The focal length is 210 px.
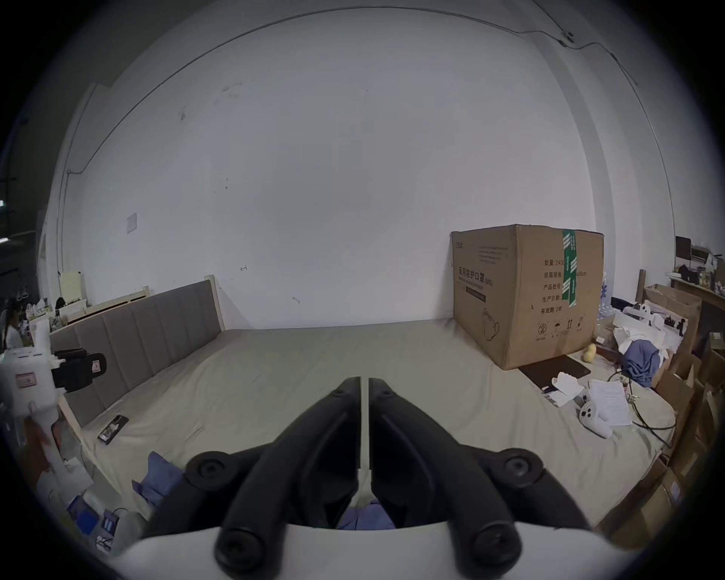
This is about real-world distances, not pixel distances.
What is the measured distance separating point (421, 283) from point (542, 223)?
0.960m

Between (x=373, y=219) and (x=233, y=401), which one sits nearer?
(x=233, y=401)

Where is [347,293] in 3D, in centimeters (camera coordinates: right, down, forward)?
(-8.5, 1.6, 121.7)

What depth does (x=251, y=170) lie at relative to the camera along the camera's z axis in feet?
3.553

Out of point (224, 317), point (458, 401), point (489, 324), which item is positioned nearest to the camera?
point (458, 401)

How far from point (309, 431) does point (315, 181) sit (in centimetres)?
124.7

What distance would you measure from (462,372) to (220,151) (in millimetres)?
1827

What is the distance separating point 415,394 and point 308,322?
0.846 m

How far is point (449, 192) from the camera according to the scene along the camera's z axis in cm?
106.6

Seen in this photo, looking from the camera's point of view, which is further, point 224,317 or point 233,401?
point 224,317

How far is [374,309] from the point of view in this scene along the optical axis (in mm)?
1226

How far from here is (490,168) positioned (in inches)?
39.55

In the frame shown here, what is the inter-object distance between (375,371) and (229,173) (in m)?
1.426

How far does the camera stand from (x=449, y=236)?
44.23 inches

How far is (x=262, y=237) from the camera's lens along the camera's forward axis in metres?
1.172

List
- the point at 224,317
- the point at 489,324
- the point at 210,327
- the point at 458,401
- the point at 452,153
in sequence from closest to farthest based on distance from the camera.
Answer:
1. the point at 458,401
2. the point at 489,324
3. the point at 452,153
4. the point at 210,327
5. the point at 224,317

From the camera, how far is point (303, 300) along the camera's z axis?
1237mm

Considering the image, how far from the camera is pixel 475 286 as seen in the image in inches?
34.02

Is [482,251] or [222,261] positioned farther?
[222,261]

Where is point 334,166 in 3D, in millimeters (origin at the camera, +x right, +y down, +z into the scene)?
(-155, -694, 1068)

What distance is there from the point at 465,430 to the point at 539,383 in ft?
1.084

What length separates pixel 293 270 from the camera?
3.955 feet

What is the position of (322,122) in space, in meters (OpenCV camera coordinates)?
(-0.233, -0.989, 1.005)
